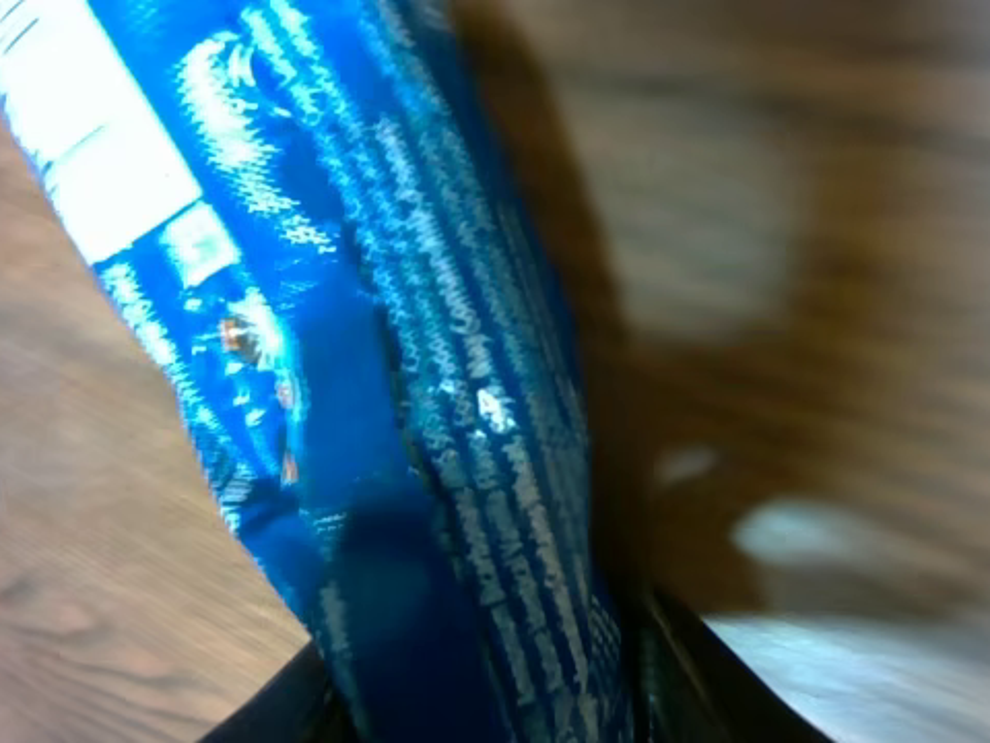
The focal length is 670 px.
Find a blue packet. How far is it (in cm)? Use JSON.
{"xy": [254, 135], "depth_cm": 6.7}
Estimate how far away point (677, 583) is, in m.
0.099
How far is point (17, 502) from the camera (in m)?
0.175
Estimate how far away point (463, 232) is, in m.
0.072
